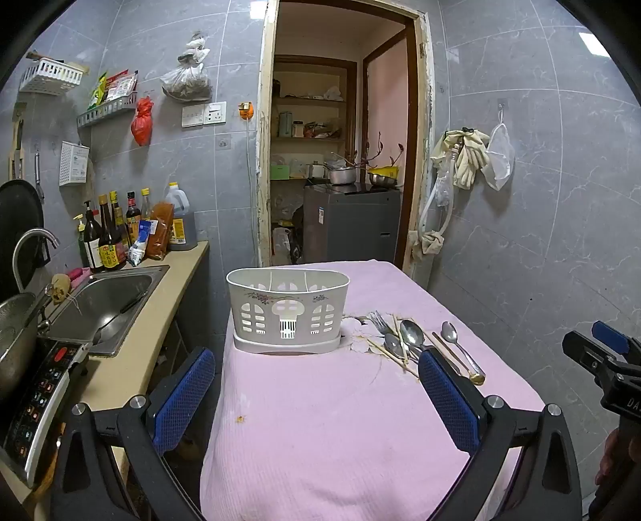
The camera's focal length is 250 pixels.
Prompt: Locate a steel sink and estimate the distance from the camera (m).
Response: (108, 305), 0.614 meters

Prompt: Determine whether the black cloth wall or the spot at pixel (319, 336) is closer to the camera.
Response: I'd need a view that shows the black cloth wall, and this one doesn't.

